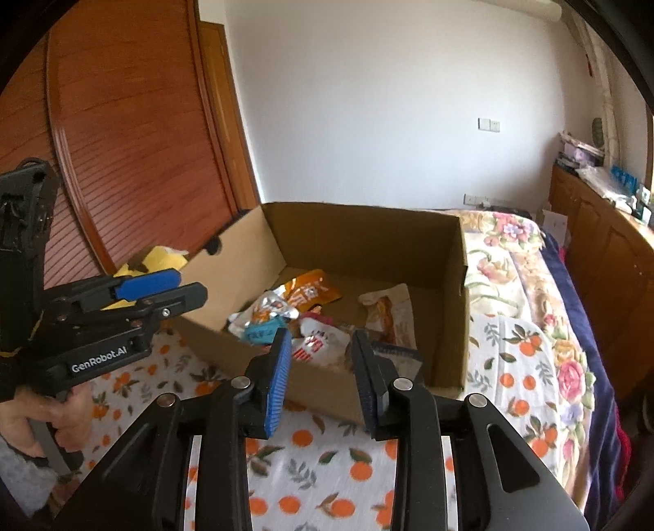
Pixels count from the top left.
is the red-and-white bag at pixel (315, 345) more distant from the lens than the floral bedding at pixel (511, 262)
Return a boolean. false
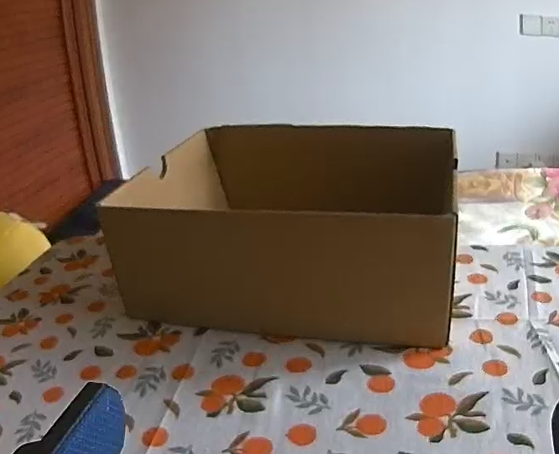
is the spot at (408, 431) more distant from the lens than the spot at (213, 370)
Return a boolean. false
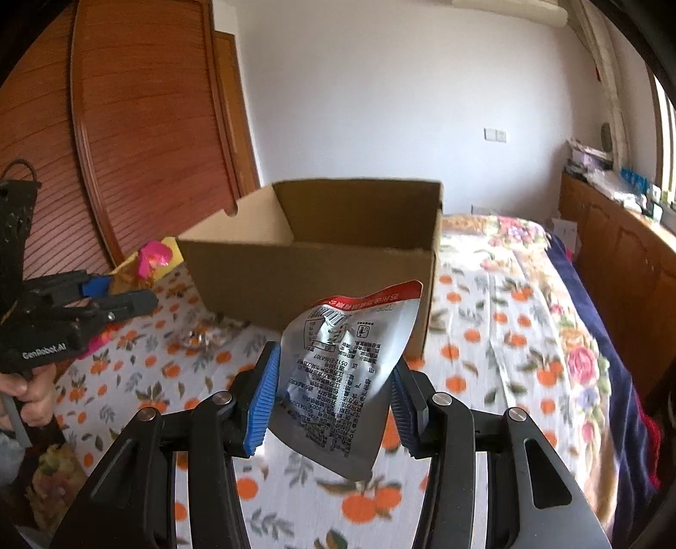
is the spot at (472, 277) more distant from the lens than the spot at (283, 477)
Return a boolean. true
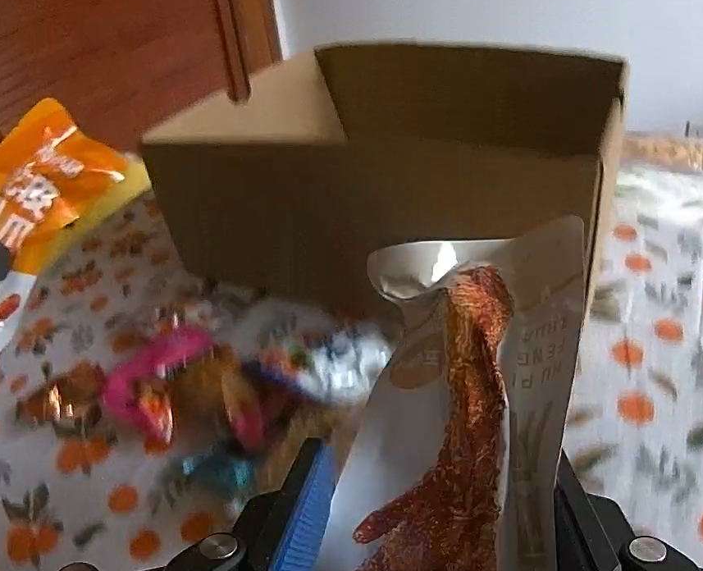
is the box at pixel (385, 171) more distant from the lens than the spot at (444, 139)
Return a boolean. false
